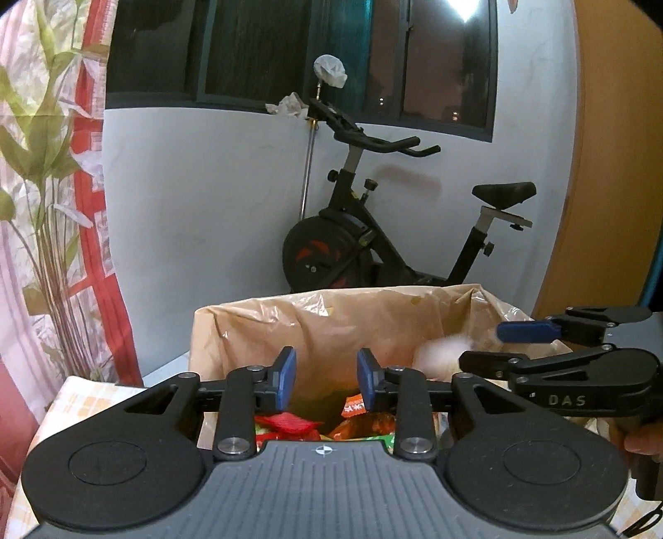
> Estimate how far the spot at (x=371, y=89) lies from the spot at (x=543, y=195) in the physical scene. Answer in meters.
1.010 m
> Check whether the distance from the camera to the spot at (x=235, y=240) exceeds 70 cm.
yes
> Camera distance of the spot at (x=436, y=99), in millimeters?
1196 mm
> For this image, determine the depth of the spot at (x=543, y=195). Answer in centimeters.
97.7 cm
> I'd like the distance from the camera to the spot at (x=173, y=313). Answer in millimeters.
1076 mm
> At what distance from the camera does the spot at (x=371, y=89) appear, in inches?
54.8 in
